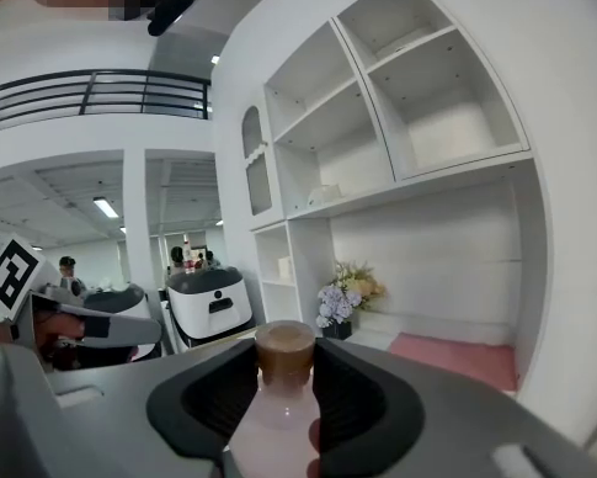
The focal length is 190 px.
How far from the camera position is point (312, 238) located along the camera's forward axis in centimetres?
76.4

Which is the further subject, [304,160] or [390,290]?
[304,160]

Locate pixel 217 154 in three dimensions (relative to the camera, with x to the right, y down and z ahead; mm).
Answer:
(-886, -944, 1869)

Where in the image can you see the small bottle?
(272, 440)

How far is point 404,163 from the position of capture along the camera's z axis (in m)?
0.419

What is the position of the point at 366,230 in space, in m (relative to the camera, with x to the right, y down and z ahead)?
(0.269, -0.033, 0.719)

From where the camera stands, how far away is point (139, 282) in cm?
132.8

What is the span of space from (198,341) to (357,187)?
1244 millimetres

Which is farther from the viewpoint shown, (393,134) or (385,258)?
(385,258)

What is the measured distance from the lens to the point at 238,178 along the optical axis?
4.994 feet

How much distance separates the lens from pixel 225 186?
5.770 feet

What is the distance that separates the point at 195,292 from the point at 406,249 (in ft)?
3.771

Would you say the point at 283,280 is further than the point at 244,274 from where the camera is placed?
No

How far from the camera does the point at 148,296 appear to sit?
135.5cm

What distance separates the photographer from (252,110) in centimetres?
76.3

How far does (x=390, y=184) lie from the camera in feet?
1.325

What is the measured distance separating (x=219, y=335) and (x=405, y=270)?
3.693ft

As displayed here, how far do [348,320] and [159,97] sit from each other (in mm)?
2950
